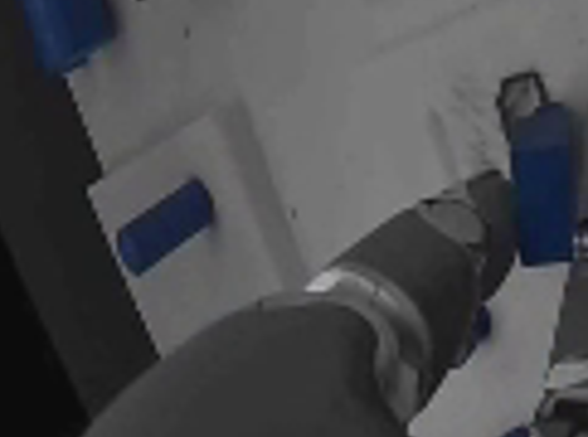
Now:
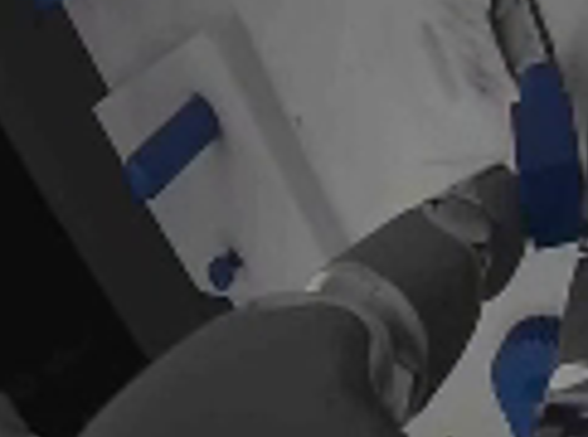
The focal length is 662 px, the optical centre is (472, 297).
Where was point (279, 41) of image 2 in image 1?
[283, 130]
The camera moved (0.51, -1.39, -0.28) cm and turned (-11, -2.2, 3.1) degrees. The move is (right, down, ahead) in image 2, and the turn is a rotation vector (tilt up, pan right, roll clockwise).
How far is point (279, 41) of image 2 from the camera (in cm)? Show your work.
Match in image 1: (283, 130)
Lens distortion: too large to triangulate
Depth: about 20.6 cm
